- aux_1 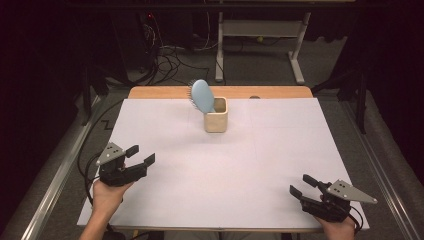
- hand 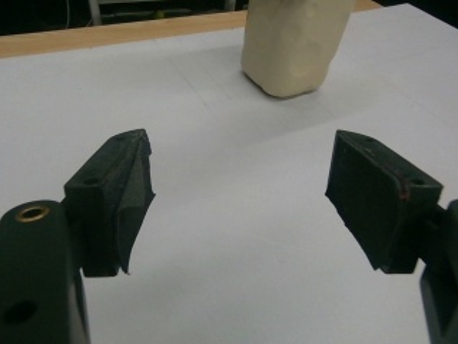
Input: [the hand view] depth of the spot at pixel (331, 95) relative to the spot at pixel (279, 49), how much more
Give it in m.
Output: approximately 0.064m
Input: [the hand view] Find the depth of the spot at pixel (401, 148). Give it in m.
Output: approximately 0.313m
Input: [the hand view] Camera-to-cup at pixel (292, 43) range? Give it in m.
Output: approximately 0.288m
